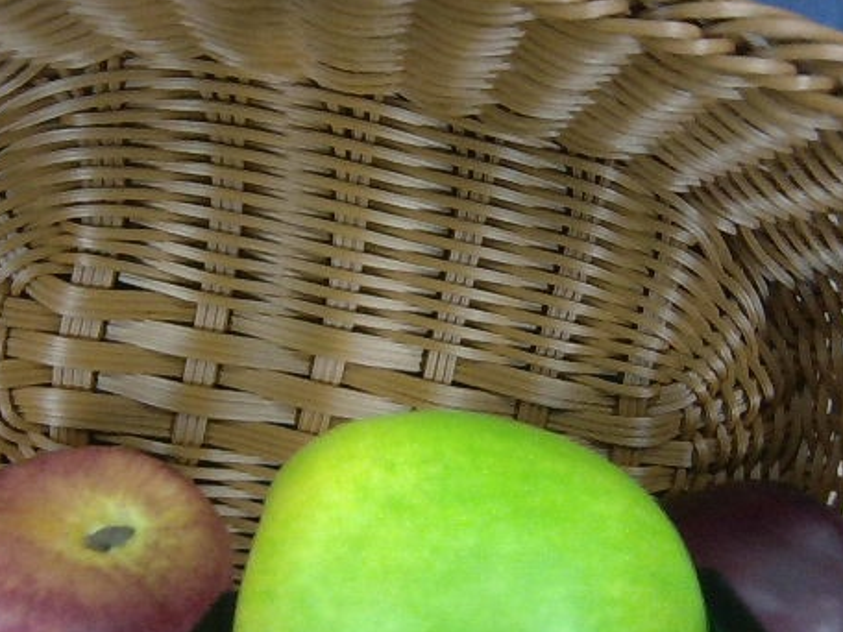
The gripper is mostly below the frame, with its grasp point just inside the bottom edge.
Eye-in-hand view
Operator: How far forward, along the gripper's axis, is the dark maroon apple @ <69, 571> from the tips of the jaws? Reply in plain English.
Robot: About 25 millimetres, forward only.
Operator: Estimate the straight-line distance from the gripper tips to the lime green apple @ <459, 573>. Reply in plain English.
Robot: 38 millimetres from the fingertips.
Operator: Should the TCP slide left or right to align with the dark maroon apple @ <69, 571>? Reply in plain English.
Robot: The answer is left.
